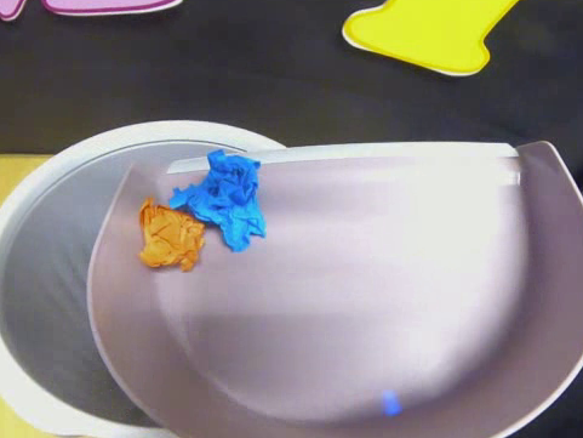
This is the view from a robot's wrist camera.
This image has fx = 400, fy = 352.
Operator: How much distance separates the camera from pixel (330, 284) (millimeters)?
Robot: 161 millimeters.
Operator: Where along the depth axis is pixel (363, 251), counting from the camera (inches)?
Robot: 6.5 inches.
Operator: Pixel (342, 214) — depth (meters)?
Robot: 0.175 meters.
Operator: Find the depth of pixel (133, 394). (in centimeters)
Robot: 11.0 centimeters.
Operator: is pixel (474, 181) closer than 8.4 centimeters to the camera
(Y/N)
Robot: N.
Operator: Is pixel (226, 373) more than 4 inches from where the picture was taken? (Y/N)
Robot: Y.
